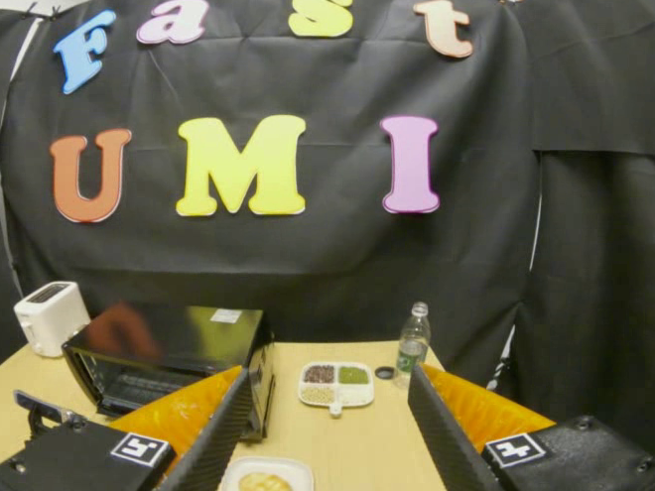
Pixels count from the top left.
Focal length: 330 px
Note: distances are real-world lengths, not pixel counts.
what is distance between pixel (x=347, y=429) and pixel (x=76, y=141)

~43.3 inches

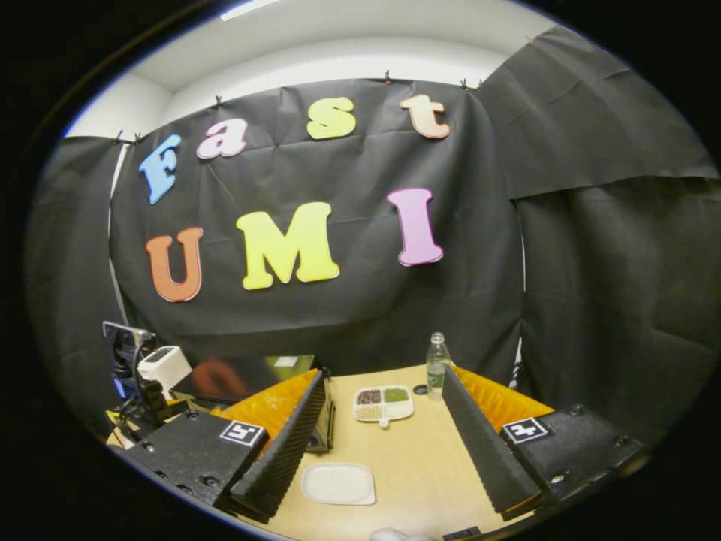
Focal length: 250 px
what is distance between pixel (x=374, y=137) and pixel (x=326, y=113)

~10.1 inches

